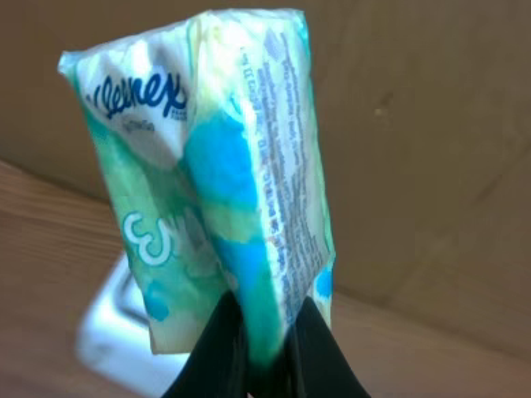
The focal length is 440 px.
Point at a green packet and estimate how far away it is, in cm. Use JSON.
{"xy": [194, 89], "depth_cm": 7.1}
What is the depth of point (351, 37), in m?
0.278
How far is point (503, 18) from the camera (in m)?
0.243
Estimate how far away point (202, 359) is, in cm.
6.6
